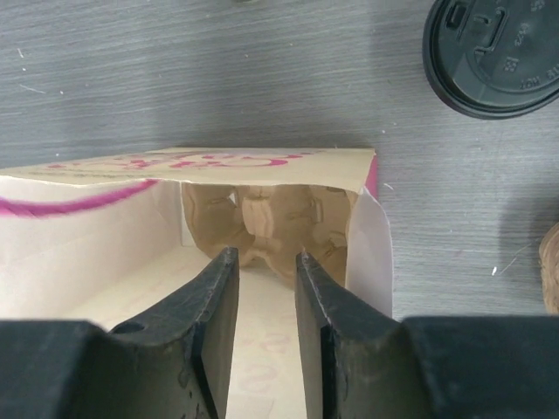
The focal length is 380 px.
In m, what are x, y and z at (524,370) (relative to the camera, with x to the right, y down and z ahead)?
(0.020, 0.013, 0.031)

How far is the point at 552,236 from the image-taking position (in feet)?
0.946

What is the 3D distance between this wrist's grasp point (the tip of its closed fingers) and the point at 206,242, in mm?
223

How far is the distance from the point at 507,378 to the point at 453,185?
0.343 m

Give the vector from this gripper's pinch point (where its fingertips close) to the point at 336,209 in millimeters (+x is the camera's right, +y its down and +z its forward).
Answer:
(51, -19, 155)

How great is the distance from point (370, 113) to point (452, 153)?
8.0 cm

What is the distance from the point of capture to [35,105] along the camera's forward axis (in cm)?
43.8

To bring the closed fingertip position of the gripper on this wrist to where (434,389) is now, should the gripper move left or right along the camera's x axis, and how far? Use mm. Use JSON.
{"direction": "right", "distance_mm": 18}

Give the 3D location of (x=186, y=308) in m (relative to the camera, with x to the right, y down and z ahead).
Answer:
(-0.022, 0.023, 0.088)

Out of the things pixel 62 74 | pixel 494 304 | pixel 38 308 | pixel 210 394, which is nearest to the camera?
pixel 210 394

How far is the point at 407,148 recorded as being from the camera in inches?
13.60

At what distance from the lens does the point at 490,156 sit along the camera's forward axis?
32.9 centimetres

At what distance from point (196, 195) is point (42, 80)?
24.4cm

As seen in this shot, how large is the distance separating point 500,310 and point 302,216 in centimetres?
21.7

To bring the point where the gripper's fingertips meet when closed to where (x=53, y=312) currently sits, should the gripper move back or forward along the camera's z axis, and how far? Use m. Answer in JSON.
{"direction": "forward", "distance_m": 0.095}

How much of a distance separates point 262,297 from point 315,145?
157mm

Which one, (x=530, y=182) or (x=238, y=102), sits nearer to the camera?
(x=530, y=182)

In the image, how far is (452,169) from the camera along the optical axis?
339 mm

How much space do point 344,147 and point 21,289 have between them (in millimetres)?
276

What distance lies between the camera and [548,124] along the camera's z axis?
31.3cm

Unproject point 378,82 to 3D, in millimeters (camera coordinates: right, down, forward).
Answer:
(88, -113, 339)

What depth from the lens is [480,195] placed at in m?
0.339

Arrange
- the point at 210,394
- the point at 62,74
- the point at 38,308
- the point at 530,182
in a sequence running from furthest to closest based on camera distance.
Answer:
the point at 62,74, the point at 530,182, the point at 38,308, the point at 210,394

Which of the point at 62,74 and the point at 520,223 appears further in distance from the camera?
the point at 62,74

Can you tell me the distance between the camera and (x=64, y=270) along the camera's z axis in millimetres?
251

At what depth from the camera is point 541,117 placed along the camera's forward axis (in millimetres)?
313

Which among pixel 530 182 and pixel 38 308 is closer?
pixel 38 308
